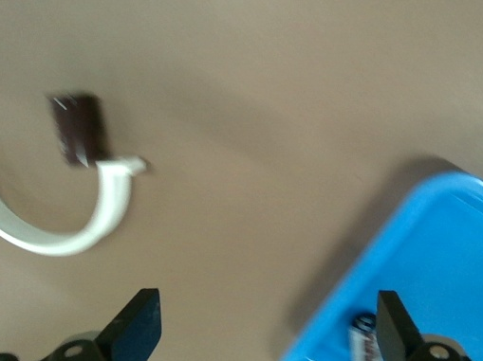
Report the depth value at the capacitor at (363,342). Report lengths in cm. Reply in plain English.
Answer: As far as I can tell, the capacitor at (363,342) is 32.7 centimetres from the camera.
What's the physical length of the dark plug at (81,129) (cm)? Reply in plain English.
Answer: The estimated length of the dark plug at (81,129) is 6.2 centimetres.
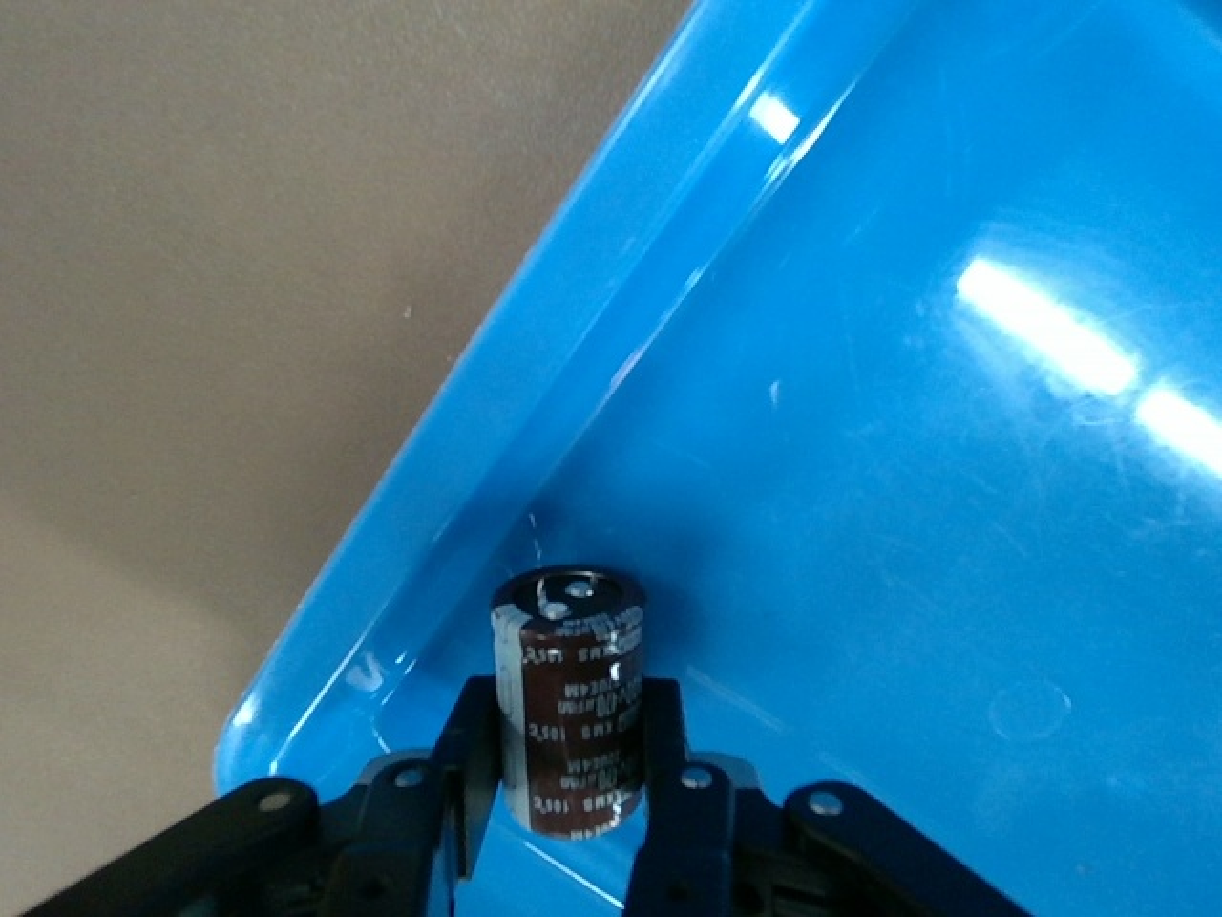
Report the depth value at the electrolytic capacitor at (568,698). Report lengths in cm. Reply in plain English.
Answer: As far as I can tell, the electrolytic capacitor at (568,698) is 13.4 centimetres from the camera.
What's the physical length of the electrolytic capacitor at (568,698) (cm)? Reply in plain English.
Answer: The estimated length of the electrolytic capacitor at (568,698) is 5.2 centimetres.
